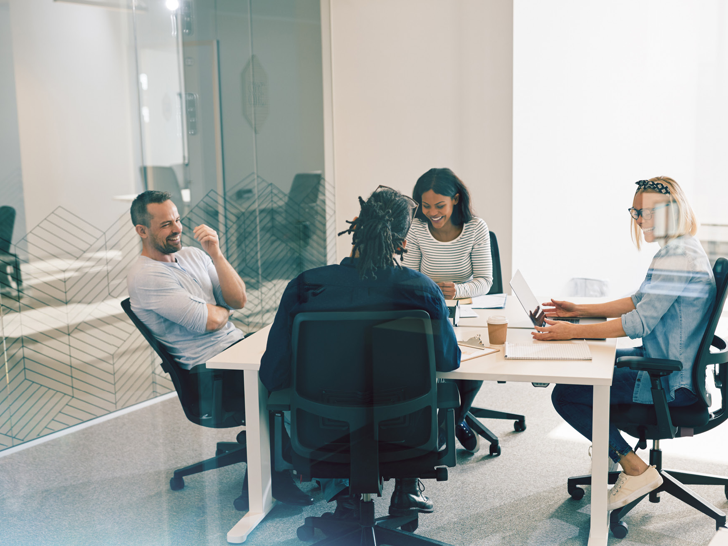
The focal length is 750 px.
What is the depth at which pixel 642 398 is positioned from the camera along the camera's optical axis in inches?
85.5

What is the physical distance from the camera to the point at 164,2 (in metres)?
3.21

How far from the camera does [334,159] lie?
447 centimetres

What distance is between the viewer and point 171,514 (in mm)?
2562

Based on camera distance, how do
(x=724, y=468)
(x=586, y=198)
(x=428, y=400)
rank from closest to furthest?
(x=428, y=400), (x=724, y=468), (x=586, y=198)

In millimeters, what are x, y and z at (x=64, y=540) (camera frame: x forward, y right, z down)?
(2450, -950, 852)

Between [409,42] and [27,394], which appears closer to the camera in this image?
[27,394]

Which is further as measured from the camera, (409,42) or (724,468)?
(409,42)

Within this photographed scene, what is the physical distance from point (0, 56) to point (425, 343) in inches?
74.4

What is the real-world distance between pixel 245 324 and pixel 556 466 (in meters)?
1.46

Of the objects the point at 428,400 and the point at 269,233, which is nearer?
the point at 428,400

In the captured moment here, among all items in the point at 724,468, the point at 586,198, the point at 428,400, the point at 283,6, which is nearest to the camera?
the point at 428,400

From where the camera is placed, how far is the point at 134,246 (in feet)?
9.90

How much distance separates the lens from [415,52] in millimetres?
4088

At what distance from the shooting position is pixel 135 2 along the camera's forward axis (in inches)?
122

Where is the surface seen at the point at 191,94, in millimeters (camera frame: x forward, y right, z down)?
(3353, -756, -787)

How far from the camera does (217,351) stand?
2.64 m

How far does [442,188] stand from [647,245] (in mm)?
931

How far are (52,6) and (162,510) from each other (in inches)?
73.2

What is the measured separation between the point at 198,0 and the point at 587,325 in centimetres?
227

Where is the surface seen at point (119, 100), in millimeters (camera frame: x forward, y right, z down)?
(3028, -961, -681)

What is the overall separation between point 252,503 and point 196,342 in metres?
0.57

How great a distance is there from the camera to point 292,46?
4064 mm
